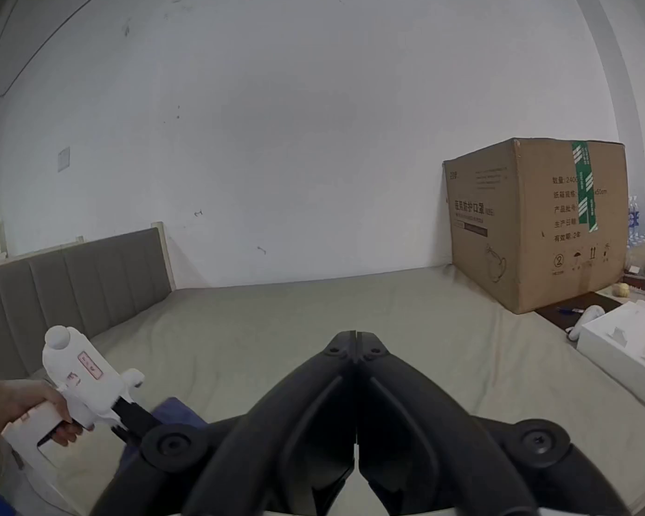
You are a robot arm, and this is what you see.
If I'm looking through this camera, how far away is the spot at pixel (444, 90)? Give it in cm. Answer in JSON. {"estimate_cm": 100.2}
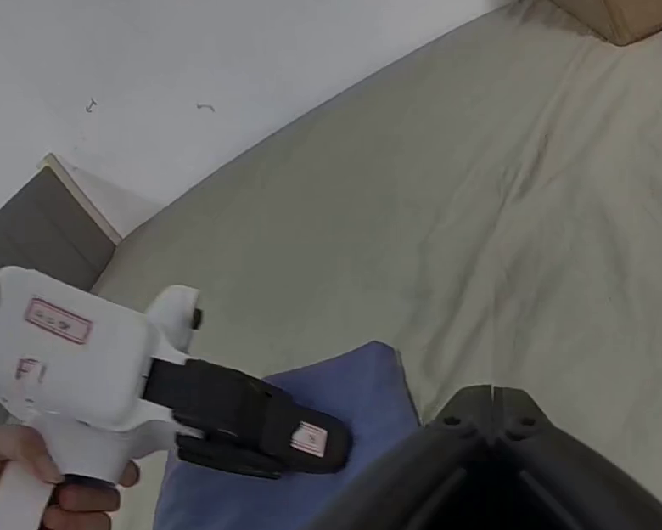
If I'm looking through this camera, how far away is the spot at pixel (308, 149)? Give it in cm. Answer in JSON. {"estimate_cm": 95.6}
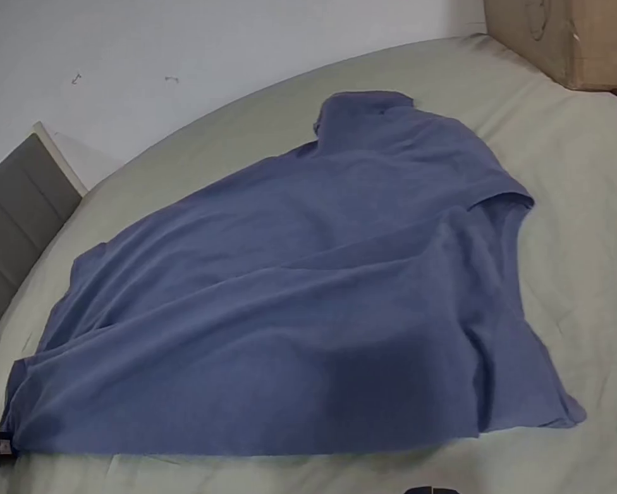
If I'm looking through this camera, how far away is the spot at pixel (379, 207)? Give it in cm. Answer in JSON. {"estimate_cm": 29.9}
